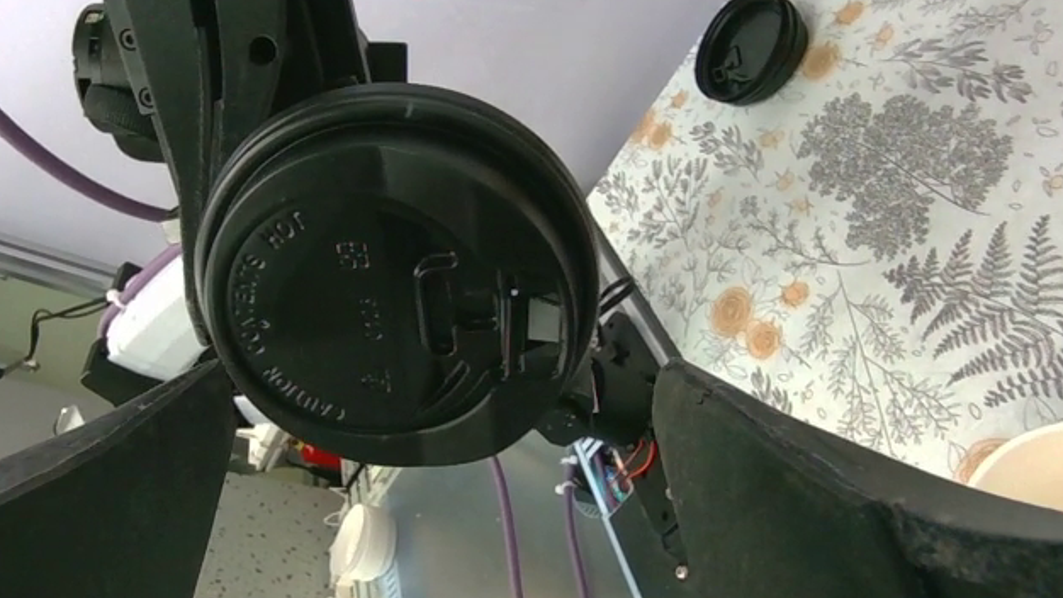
(1) Please work out how wide the round black lid seen at (396,272) is.
Solution: 3.2 inches
(2) Work out how far the round black lid seen at (396,272) is from the camera's viewpoint.
Solution: 5.8 inches
